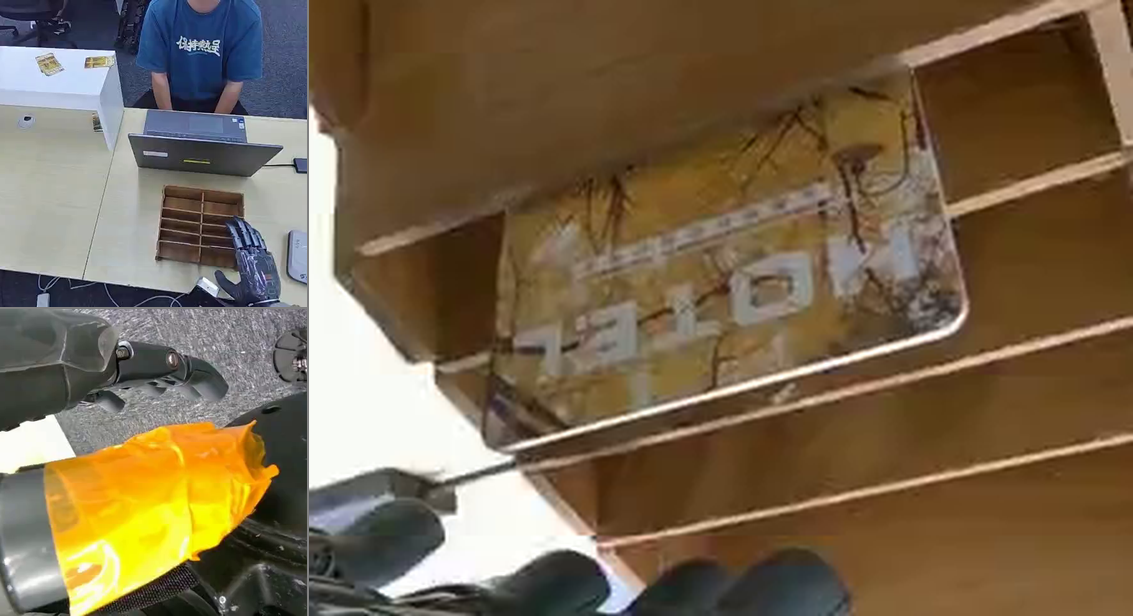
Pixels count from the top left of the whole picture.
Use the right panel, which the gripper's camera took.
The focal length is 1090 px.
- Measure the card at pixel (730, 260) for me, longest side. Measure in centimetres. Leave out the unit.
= 5.3
